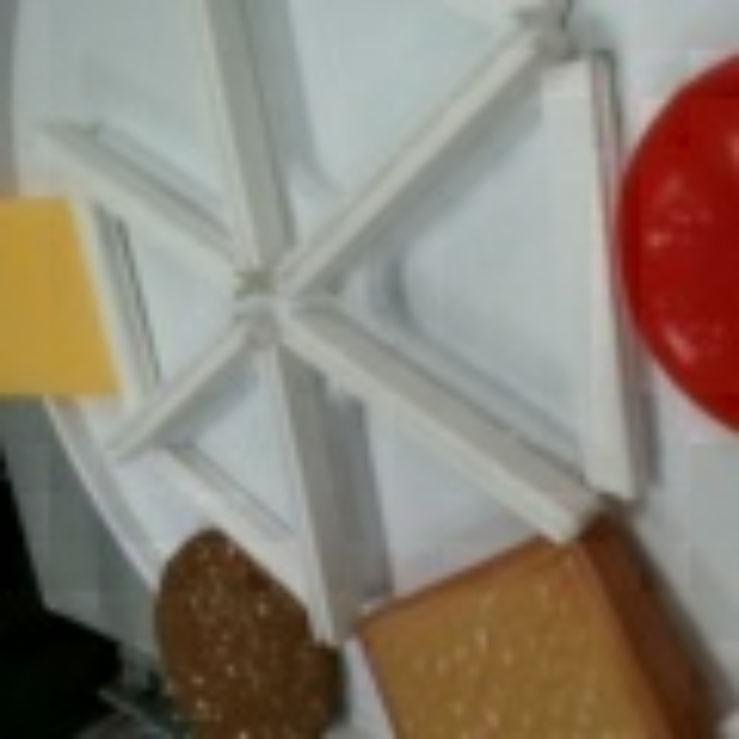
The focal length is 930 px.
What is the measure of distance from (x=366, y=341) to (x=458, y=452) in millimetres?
36

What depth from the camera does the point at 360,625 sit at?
0.24 m

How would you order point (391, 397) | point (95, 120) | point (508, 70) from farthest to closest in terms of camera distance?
point (95, 120), point (391, 397), point (508, 70)

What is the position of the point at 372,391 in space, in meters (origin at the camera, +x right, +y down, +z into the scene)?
(-0.006, -0.002, 0.196)

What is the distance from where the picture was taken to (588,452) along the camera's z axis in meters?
0.18

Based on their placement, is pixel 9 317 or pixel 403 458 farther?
pixel 9 317

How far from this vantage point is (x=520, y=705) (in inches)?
7.82

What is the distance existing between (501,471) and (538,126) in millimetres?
65

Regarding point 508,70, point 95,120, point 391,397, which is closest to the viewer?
point 508,70

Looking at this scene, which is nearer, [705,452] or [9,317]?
[705,452]

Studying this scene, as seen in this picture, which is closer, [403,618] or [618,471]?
[618,471]

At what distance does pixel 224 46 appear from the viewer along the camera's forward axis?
199 mm

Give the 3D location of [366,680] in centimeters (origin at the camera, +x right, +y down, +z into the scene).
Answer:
(-0.9, 7.8, 25.9)

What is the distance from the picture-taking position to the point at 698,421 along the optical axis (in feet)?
0.56

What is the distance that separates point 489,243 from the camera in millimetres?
190

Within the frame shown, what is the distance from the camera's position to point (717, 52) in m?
0.15

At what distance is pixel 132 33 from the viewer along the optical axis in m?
0.24

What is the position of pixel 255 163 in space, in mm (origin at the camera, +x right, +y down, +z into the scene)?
(-32, -52, 206)

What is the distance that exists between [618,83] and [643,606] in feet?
0.32

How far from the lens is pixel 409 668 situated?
0.735ft

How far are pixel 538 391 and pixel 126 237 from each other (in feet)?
0.46

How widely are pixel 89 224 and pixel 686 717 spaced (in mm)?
198
